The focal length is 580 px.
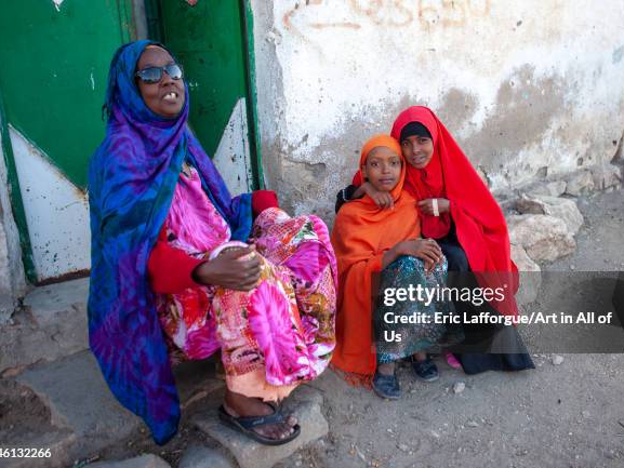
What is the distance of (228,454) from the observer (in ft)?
6.88

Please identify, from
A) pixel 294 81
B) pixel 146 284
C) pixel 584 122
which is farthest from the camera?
pixel 584 122

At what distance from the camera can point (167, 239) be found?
6.87 ft

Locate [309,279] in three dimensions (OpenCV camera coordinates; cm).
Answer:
(-1, 17, 223)

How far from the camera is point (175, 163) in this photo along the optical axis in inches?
85.0

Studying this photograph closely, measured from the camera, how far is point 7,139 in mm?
2673

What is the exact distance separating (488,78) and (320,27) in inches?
56.4

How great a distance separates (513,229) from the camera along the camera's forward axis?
3.72 m

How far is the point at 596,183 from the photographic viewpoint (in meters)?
4.84

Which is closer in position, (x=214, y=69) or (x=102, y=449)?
(x=102, y=449)

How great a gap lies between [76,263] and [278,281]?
146cm

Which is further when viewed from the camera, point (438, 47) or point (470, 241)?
point (438, 47)

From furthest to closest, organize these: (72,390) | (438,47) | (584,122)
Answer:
(584,122) > (438,47) > (72,390)

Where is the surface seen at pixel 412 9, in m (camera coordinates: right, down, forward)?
(0.59, -1.33, 3.43)

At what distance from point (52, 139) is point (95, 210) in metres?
1.05

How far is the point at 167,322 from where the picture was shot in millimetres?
2123

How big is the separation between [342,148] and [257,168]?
1.61ft

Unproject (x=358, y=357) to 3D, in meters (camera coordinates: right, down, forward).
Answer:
(0.21, 0.55, 2.60)

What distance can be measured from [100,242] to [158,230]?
0.67 feet

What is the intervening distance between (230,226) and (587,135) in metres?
3.52

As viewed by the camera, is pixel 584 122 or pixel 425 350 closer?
pixel 425 350

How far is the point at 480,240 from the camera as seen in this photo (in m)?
2.70

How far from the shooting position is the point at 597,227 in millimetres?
4326
